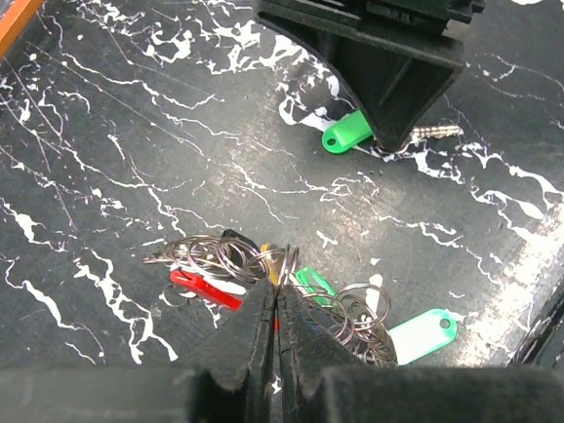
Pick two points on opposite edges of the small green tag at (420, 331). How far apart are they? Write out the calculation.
Actual size ~ 2.2 cm
Opposite edges: (414, 318), (431, 352)
Size in pixels = sqrt((431 - 414)**2 + (352 - 318)**2) = 38 px
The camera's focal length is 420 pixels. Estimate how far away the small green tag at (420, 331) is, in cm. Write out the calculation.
Distance = focal length * actual size / size in pixels = 420 * 2.2 / 38 = 24.3 cm
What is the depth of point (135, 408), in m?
0.031
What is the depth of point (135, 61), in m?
0.345
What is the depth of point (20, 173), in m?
0.351
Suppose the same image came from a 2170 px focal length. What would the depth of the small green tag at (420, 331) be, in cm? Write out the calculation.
Distance = focal length * actual size / size in pixels = 2170 * 2.2 / 38 = 125.6 cm
